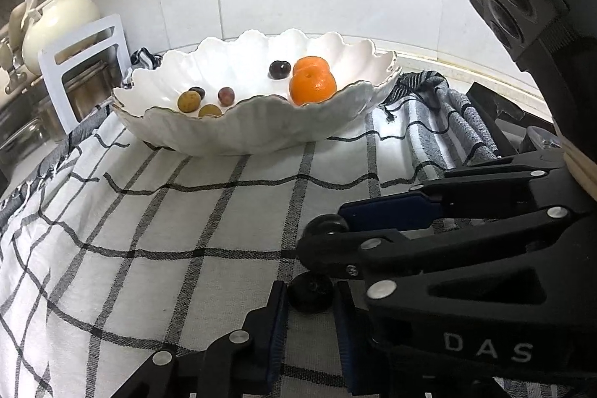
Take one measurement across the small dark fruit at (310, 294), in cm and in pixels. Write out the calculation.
Actual span: about 2.1 cm
Edge pixels: (309, 270), (311, 313)
Apparent span = sqrt((311 - 309)^2 + (313 - 270)^2) = 43 px
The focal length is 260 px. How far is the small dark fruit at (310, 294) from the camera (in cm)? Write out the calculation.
Depth = focal length * actual span / apparent span = 260 * 2.1 / 43 = 12.7 cm
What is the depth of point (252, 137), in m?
0.151
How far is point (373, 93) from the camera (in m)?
0.164
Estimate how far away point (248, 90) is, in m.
0.281
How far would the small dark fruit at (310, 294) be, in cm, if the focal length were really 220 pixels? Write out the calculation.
Depth = focal length * actual span / apparent span = 220 * 2.1 / 43 = 10.7 cm
